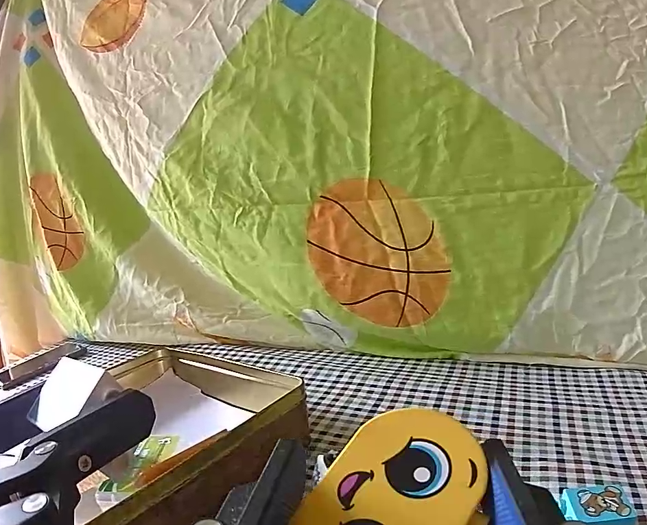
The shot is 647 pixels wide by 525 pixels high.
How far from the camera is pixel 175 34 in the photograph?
1.565 ft

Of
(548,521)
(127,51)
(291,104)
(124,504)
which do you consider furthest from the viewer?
(127,51)

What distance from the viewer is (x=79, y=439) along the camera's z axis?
0.102 metres

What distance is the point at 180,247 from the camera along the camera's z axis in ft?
1.755

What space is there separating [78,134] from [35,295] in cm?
30.6

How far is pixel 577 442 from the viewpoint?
0.266 m

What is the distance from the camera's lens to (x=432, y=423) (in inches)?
4.02

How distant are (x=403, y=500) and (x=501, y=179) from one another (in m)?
0.371

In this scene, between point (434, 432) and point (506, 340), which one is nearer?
point (434, 432)

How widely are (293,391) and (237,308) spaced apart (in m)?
0.254

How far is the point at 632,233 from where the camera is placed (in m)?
0.352

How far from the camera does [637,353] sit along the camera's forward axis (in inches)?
14.28

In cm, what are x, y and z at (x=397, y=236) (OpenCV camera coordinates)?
(7.5, -2.8, 43.1)

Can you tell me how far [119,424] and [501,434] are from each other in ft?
0.955

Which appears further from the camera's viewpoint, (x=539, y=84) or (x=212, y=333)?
(x=212, y=333)

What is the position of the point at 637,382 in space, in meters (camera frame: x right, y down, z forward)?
(0.327, 0.114, 0.339)

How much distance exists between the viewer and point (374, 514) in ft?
0.279

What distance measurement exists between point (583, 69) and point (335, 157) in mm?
283

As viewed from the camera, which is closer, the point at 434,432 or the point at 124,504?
the point at 434,432

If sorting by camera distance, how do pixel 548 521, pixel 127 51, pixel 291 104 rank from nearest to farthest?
pixel 548 521 < pixel 291 104 < pixel 127 51

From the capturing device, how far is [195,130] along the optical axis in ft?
1.587

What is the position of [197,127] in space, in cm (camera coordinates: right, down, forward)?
(-15.6, -16.8, 48.3)

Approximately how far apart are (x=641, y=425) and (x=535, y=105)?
328 mm
